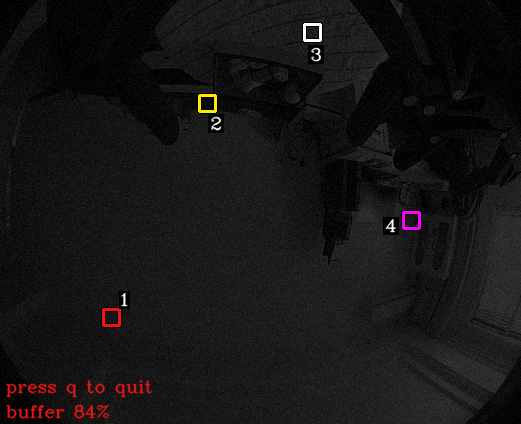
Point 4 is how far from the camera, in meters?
1.96 m
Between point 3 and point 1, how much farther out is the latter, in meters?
1.00 m
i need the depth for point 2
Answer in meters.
1.34 m
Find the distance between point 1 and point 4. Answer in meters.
3.53 m
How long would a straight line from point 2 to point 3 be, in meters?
1.20 m
